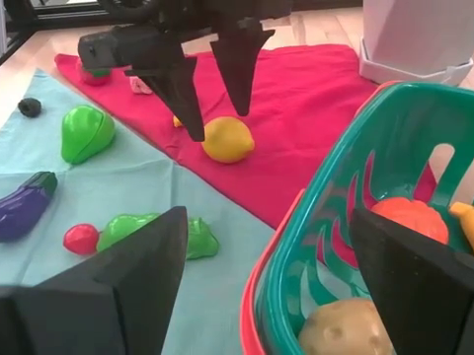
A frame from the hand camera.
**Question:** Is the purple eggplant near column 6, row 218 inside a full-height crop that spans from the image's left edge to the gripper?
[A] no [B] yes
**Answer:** [B]

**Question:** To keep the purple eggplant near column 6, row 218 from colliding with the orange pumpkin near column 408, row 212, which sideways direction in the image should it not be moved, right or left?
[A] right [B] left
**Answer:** [A]

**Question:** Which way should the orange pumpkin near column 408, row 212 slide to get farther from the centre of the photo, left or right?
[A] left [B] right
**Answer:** [B]

